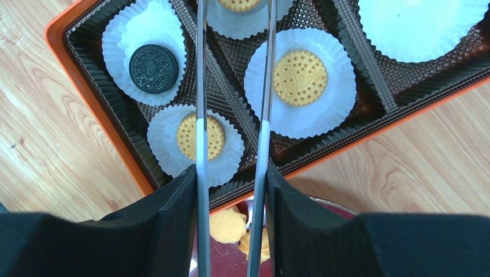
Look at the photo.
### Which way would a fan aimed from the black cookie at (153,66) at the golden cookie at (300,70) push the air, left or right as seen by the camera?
Right.

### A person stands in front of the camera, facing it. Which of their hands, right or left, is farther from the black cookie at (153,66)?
Left.

